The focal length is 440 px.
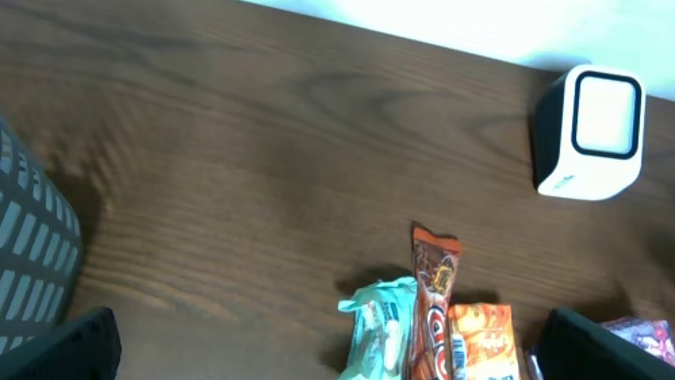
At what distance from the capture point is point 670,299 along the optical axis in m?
0.466

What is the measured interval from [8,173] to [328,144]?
0.292 m

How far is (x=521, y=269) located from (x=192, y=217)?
13.10 inches

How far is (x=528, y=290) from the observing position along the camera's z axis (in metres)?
0.446

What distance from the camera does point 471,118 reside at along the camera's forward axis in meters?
0.505

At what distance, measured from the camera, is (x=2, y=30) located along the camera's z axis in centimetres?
45.5

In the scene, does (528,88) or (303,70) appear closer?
(303,70)

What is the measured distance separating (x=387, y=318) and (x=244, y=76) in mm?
294

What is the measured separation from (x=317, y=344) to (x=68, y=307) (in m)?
0.220

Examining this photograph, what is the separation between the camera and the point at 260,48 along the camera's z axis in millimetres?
495

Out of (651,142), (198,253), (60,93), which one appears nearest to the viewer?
(198,253)

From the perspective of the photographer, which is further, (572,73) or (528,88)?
(528,88)

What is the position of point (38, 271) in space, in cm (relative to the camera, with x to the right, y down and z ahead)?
(-20.6, 5.6, 29.8)

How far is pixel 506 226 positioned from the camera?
0.466m

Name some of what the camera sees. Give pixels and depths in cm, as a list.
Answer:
- scanner (593, 133): 43.4 cm

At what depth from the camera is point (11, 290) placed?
0.267 metres

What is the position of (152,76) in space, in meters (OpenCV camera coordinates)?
(-0.200, -0.123, 0.464)

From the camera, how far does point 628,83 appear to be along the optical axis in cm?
43.7
